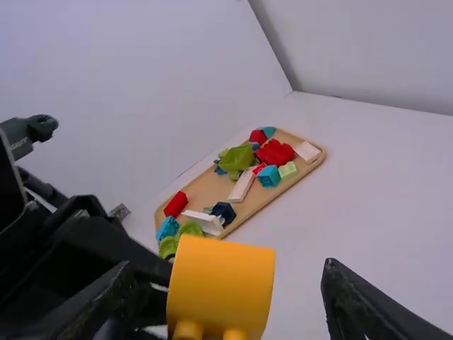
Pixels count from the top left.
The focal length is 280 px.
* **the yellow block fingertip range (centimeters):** 1.1
